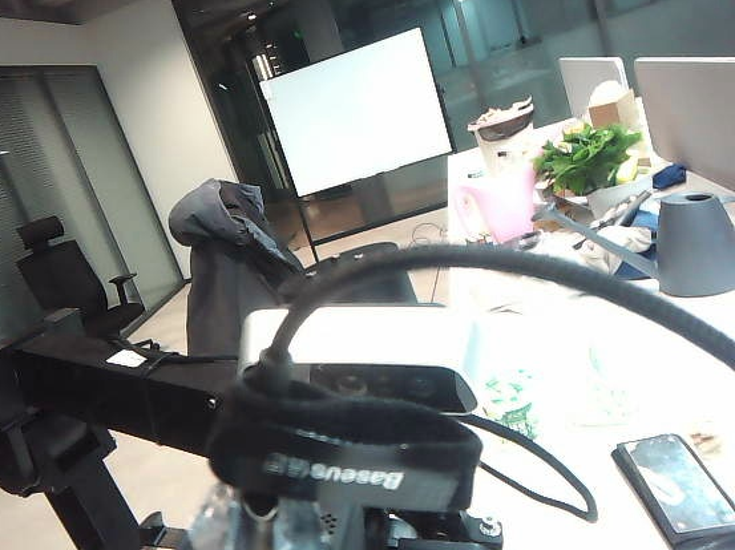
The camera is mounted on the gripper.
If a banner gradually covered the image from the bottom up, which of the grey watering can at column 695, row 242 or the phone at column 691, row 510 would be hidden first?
The phone

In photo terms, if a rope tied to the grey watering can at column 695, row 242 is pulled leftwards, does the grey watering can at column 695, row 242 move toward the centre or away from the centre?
Toward the centre

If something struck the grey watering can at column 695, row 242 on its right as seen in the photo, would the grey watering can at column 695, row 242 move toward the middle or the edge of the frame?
The middle

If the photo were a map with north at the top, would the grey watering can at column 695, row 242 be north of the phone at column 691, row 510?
Yes

